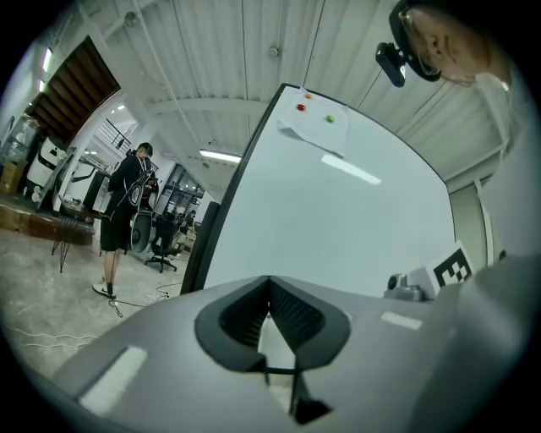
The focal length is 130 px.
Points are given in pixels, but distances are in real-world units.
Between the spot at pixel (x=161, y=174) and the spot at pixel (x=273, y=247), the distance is 16.5 ft.
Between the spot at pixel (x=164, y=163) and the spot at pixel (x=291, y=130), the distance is 16.6 ft.
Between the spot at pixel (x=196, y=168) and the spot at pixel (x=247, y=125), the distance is 7.1 ft.
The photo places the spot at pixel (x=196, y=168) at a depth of 10.2 ft.
